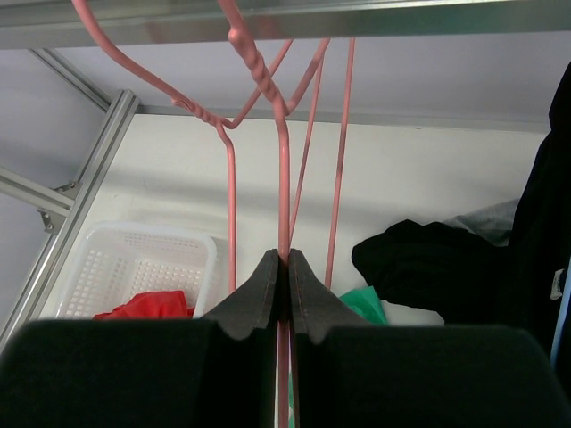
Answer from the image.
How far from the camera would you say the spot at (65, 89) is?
77.5 cm
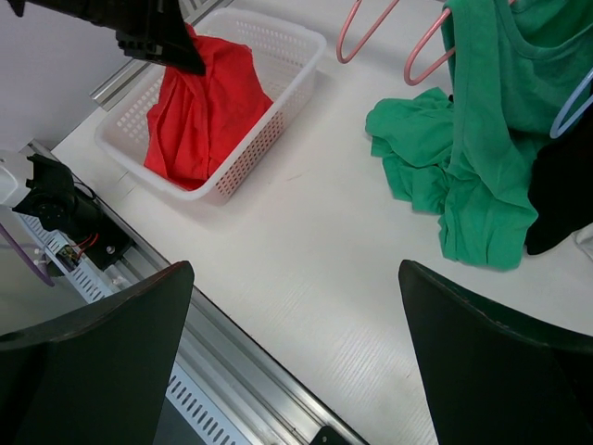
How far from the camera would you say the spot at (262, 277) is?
53.3 cm
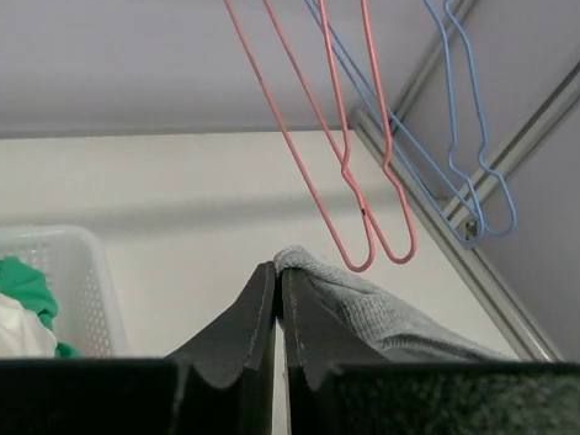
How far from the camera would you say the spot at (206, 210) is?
72.6 cm
